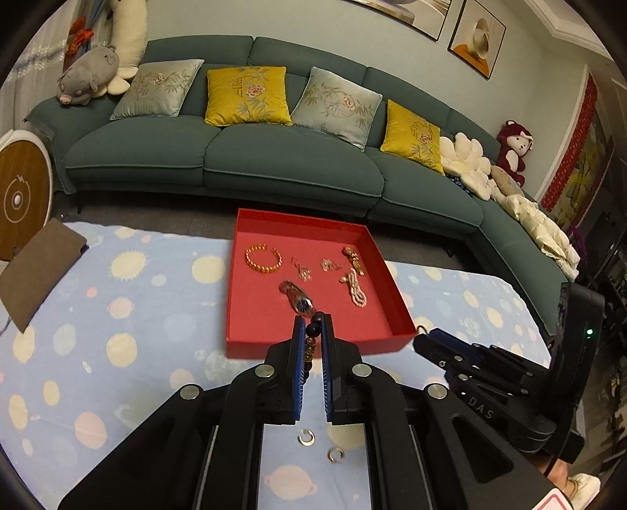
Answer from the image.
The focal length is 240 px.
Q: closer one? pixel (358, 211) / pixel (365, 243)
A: pixel (365, 243)
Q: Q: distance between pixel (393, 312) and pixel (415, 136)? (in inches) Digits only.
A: 48.0
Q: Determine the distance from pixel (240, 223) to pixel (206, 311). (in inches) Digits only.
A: 6.8
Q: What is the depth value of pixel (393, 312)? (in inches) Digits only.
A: 13.8
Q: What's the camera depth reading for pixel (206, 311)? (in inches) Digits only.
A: 11.4
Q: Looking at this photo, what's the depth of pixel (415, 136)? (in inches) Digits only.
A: 45.6
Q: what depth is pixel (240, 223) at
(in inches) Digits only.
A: 15.8
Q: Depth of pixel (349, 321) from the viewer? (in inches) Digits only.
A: 13.6
